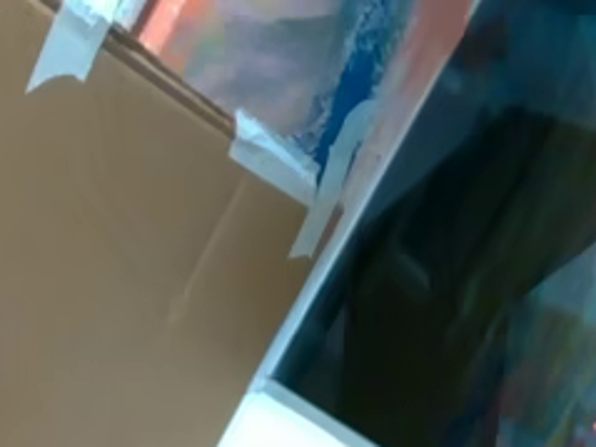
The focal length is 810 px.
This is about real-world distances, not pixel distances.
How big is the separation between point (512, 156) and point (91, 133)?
53.6cm

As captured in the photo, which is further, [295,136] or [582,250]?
[582,250]

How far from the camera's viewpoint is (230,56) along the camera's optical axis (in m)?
0.71

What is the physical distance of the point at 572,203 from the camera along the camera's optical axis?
93.4cm

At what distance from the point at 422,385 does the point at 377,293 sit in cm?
12.0

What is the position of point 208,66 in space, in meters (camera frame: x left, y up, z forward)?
(0.077, 0.129, 0.686)

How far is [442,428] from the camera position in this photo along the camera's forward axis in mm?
913

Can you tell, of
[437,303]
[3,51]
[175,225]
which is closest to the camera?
[3,51]

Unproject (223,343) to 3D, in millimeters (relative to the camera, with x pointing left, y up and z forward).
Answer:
(82, -129, 866)

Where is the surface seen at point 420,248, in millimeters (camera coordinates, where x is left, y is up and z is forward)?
(-136, -31, 978)

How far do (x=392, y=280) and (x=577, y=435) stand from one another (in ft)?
0.83

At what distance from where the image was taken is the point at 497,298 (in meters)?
0.93

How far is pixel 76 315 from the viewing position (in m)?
0.66

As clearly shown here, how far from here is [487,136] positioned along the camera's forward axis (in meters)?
0.99

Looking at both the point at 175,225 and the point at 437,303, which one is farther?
the point at 437,303

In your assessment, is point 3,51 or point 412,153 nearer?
point 3,51

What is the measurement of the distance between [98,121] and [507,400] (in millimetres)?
543

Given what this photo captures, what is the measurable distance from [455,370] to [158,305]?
1.184 ft

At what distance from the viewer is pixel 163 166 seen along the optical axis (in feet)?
2.23

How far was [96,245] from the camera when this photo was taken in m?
0.65

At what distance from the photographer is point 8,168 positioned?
21.53 inches

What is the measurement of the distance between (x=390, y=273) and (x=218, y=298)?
245 mm

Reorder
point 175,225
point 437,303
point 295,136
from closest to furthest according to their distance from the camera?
1. point 175,225
2. point 295,136
3. point 437,303
